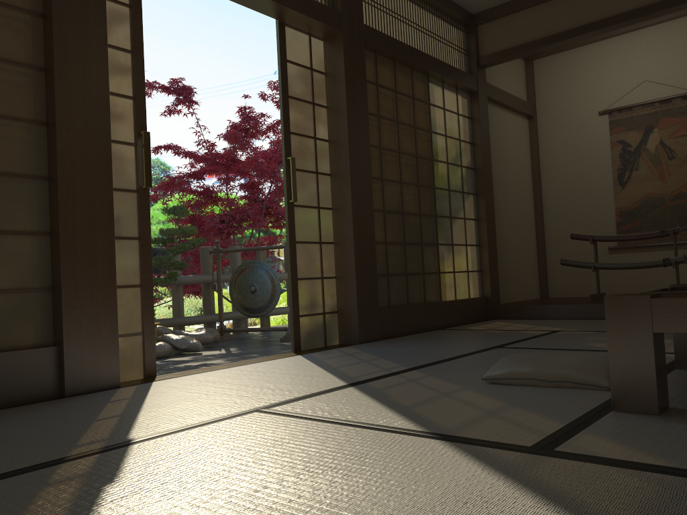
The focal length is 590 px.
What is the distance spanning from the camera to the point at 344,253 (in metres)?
4.24

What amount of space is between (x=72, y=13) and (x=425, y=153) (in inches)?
123

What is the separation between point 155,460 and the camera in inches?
60.6

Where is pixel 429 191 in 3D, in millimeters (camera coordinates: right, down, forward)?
(743, -574, 5165)

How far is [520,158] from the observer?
6642 mm

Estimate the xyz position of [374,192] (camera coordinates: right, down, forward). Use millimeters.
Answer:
(234, -501, 4557)

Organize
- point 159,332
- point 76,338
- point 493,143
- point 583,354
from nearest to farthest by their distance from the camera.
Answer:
point 583,354 < point 76,338 < point 159,332 < point 493,143

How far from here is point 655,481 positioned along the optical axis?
3.95 feet

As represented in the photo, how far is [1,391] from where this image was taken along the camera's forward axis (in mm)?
2445

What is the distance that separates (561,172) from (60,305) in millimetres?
5649

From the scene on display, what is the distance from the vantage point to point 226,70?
1074 centimetres

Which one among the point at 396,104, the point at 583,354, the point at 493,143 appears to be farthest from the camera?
the point at 493,143

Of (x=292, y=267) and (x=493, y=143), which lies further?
(x=493, y=143)

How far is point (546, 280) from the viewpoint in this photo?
679cm

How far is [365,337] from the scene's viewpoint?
421 cm

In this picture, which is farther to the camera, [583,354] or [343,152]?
[343,152]

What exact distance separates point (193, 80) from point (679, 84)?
7.61 metres

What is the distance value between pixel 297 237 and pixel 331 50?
4.61 ft

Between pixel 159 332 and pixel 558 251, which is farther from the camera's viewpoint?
pixel 558 251

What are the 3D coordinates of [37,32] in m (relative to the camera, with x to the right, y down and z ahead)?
(-1.39, -1.02, 2.70)

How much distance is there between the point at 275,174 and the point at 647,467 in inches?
268

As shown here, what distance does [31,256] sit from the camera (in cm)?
262

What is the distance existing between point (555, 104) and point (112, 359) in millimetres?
5738
